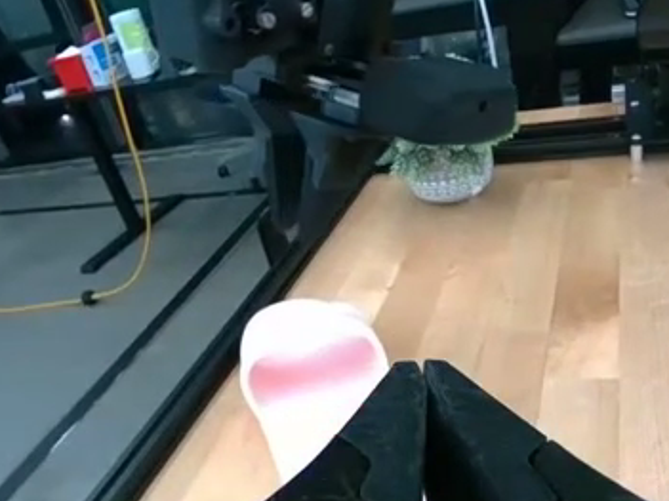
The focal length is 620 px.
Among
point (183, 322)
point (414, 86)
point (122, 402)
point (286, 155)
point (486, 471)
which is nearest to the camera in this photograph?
point (486, 471)

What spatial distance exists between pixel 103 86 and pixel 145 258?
2.887 ft

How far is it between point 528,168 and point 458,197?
0.110 meters

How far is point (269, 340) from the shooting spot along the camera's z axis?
0.430 m

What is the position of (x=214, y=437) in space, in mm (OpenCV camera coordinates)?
(-85, 133, 439)

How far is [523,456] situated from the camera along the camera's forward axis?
67 mm

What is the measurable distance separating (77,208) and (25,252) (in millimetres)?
519

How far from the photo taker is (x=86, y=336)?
246.0 centimetres

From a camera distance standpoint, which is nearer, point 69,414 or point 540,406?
point 540,406

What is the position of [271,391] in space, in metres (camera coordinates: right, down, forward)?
(-0.042, 0.095, 0.416)

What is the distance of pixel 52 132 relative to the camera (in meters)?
4.760

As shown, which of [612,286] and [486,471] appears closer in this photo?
[486,471]

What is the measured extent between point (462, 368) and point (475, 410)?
14.41 inches

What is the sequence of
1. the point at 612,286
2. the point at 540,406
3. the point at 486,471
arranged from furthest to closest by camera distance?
the point at 612,286 → the point at 540,406 → the point at 486,471

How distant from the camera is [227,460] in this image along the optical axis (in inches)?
16.31

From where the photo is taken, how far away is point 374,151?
12.47 inches

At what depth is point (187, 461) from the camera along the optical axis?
1.385ft

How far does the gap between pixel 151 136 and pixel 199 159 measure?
50.6 centimetres

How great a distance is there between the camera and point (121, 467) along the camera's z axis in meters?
0.409

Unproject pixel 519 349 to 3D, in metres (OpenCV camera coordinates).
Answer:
(0.133, 0.071, 0.435)

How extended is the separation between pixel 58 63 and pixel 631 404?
2.530m

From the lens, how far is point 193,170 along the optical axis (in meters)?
3.934

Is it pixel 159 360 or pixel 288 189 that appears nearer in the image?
pixel 288 189
